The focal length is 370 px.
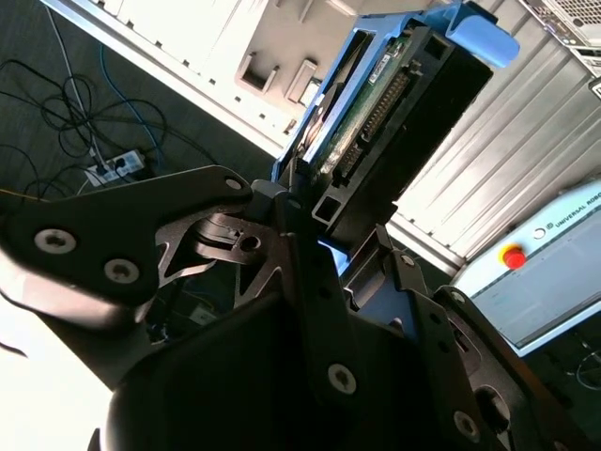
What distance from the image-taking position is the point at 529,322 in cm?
62.1

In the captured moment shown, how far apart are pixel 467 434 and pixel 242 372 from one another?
0.044m

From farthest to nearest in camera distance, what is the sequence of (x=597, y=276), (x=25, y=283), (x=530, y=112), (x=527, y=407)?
(x=597, y=276)
(x=530, y=112)
(x=527, y=407)
(x=25, y=283)

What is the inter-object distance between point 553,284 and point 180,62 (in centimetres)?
64.9

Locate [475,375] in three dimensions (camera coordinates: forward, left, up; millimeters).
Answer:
(106, -51, -44)

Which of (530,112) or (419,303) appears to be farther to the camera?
(530,112)

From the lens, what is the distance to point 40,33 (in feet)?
3.894

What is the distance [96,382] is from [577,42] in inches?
22.08

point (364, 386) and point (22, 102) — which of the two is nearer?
point (364, 386)

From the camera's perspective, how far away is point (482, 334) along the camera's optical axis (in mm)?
110

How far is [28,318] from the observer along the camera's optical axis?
0.064 m

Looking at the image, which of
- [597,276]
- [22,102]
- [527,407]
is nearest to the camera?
[527,407]

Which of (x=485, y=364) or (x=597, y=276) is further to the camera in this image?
(x=597, y=276)

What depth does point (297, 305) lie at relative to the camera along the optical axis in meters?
0.081

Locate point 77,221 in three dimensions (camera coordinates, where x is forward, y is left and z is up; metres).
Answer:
(0.074, 0.045, 0.000)

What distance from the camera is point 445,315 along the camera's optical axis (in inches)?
3.98

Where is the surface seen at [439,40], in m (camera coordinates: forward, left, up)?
(0.116, -0.044, 0.058)

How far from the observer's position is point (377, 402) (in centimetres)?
7.4

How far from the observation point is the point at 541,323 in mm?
619

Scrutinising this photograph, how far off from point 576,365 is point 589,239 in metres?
1.648

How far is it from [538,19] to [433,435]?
0.537 m

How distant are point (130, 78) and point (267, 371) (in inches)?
55.44

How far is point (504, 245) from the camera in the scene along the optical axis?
1.841 feet
